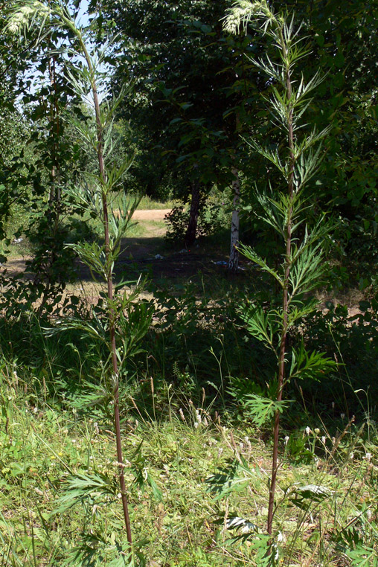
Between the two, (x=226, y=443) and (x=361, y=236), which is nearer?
(x=226, y=443)

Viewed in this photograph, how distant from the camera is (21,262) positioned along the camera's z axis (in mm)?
13996

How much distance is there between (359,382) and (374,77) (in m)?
2.21

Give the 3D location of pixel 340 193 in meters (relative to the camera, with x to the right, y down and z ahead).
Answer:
(1.06, -0.63, 3.76)

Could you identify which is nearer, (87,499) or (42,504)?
(87,499)

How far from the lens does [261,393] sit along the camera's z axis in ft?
4.45

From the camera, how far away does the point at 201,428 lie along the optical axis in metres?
3.05

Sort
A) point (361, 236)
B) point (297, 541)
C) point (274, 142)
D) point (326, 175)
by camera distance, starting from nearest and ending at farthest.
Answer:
point (297, 541)
point (326, 175)
point (274, 142)
point (361, 236)

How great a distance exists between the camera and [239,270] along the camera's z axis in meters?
11.6

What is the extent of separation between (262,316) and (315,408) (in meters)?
2.42

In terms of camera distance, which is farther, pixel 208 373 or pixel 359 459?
pixel 208 373

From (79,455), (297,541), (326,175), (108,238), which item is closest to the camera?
(108,238)

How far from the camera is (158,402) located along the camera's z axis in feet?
11.5

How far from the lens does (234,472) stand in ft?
4.41

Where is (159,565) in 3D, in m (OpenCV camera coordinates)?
(-0.11, 1.08, 2.00)

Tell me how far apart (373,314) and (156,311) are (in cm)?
165

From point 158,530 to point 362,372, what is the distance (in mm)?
2574

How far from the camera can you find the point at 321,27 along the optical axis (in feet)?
10.9

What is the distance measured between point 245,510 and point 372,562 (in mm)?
1071

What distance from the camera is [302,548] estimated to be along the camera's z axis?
83.3 inches

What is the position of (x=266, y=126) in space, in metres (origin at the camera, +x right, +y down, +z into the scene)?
(0.53, -1.09, 3.73)

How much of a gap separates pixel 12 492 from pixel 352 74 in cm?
434

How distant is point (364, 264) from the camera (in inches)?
278
